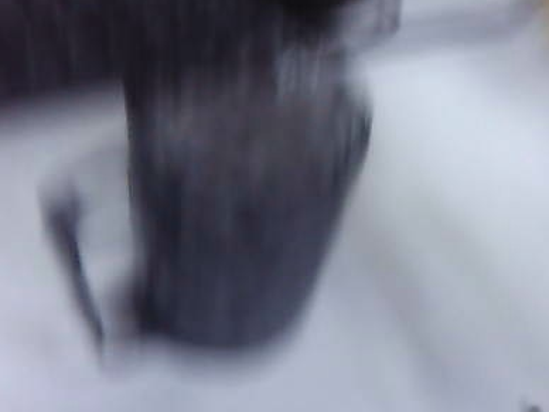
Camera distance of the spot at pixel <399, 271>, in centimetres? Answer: 29.3 centimetres
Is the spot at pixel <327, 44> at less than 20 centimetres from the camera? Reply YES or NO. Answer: NO
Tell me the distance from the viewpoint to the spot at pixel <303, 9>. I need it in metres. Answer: 0.380 metres
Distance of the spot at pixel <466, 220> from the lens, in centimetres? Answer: 32.0 centimetres
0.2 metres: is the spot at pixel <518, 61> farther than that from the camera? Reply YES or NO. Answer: YES
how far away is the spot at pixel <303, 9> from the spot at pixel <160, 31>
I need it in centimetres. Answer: 8.9 centimetres
